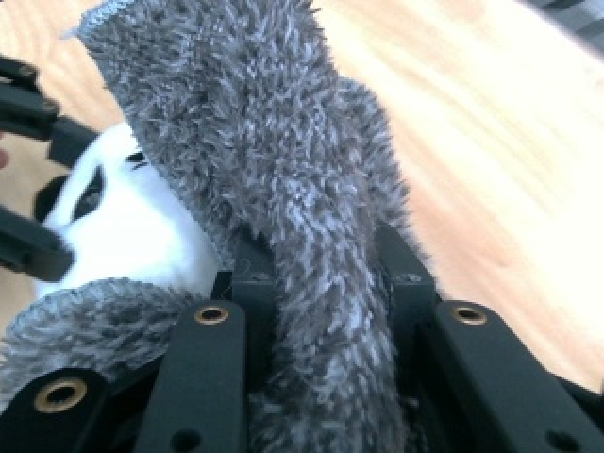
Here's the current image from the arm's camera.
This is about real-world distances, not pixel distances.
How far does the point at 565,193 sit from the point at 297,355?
Close to 0.255 m.
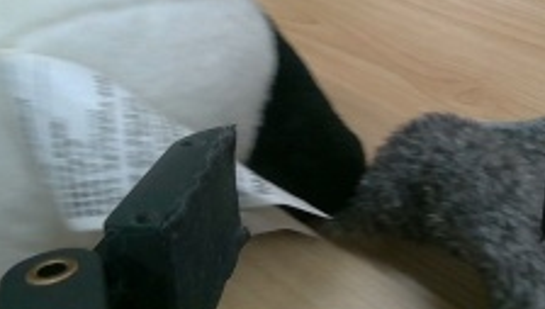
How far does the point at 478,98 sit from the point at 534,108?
Close to 0.027 m.
